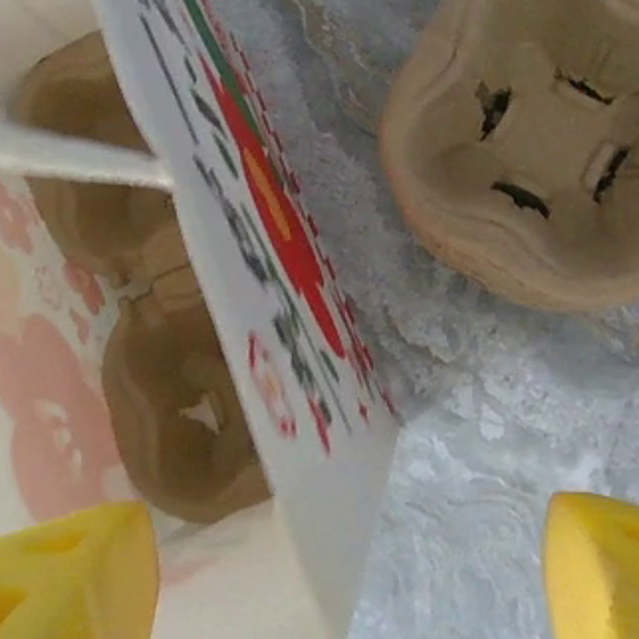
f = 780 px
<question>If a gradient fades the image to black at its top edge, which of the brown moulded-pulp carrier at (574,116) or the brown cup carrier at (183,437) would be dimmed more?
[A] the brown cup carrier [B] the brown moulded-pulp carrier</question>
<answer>[B]</answer>
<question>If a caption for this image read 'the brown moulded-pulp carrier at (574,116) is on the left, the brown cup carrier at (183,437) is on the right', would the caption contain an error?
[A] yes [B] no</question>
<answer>[A]</answer>
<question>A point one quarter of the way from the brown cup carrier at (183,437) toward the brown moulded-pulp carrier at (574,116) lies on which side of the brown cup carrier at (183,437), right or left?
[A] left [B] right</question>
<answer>[B]</answer>
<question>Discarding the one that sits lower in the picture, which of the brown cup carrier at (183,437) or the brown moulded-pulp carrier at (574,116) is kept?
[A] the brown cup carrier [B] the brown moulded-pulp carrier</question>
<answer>[B]</answer>
